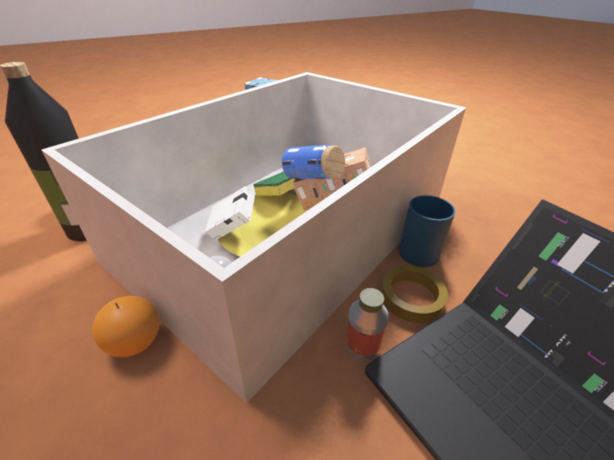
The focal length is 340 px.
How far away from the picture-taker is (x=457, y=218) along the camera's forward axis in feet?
2.451

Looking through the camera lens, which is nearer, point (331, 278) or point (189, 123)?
point (331, 278)

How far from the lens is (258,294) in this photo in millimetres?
347

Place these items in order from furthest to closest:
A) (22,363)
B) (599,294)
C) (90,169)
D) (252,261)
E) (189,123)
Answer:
(189,123)
(90,169)
(22,363)
(599,294)
(252,261)

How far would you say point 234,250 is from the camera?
0.625m

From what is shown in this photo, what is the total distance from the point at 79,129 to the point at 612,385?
4.614ft

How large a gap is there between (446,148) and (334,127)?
305 mm

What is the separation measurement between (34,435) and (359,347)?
40.0 centimetres

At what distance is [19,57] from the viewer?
1.918 m

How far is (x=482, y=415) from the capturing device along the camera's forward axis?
1.344 ft

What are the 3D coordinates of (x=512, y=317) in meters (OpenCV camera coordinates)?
(0.298, 0.127, 0.496)

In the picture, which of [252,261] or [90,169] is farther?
[90,169]

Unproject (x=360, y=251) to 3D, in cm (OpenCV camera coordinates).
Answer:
(8.2, 3.3, 52.6)

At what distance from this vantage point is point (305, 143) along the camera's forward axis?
3.138 ft

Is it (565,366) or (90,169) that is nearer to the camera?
(565,366)

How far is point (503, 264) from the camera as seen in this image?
0.515m

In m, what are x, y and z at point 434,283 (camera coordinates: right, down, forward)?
(0.211, 0.088, 0.564)

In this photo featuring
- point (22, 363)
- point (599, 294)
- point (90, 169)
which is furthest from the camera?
point (90, 169)

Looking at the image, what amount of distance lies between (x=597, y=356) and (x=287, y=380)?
39.1cm

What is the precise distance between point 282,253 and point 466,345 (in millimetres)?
315

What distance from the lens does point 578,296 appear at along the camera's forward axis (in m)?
0.448

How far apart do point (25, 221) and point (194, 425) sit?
23.88 inches

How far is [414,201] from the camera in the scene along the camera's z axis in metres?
0.615
